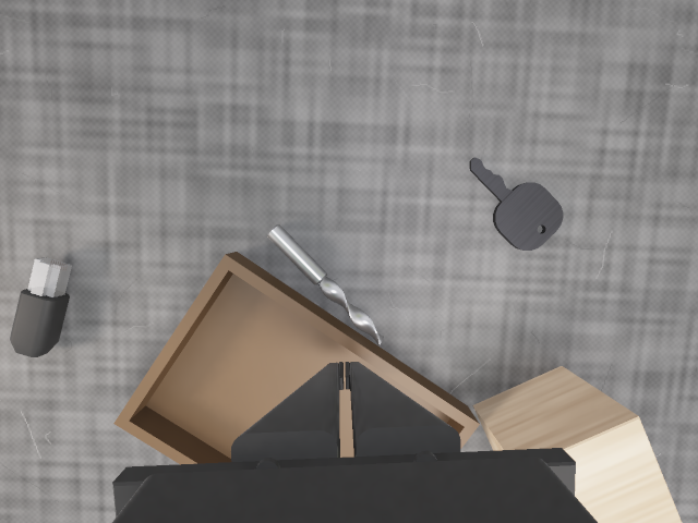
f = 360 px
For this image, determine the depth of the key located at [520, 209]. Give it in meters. 0.165 meters or so.
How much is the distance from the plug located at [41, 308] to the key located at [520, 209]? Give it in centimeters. About 21.8 centimeters, straight-line.
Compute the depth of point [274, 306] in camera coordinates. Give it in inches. Roughly 6.6 inches.
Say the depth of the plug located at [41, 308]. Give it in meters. Depth: 0.157 meters.
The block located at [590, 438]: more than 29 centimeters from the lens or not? no
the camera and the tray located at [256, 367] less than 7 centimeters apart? no
